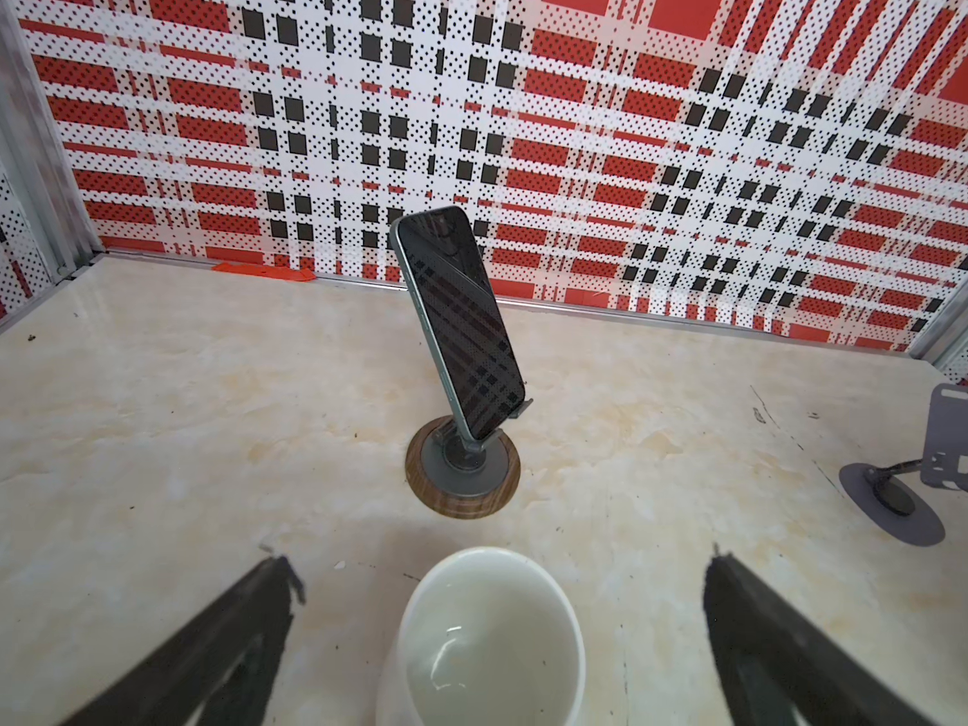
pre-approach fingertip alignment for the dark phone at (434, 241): 3.9 centimetres to the left / 1.1 centimetres up.
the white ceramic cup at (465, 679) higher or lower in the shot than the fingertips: Lower.
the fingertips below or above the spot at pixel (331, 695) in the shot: Above.
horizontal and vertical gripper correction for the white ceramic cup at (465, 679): 1.7 centimetres to the left / 18.2 centimetres down.
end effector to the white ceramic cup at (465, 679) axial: 7.2 centimetres.
